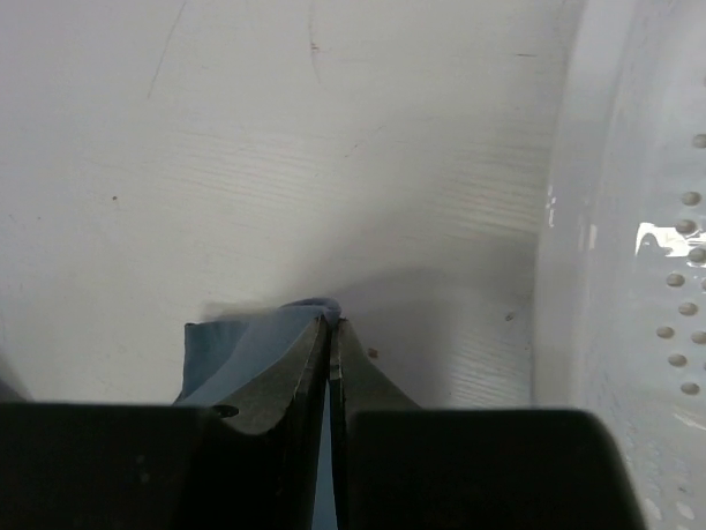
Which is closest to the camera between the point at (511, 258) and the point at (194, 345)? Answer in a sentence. Between the point at (511, 258) and the point at (194, 345), the lens is nearest to the point at (511, 258).
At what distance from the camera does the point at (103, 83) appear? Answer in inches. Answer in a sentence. The camera's distance to the point at (103, 83) comes out to 11.8 inches.
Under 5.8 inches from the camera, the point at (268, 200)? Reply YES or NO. NO
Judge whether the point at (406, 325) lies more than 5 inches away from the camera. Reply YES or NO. YES
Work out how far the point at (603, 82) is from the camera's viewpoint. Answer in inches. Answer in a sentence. Seen from the camera, the point at (603, 82) lies at a depth of 4.3 inches.
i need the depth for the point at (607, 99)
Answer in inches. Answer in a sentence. The distance between the lens and the point at (607, 99) is 4.3 inches.
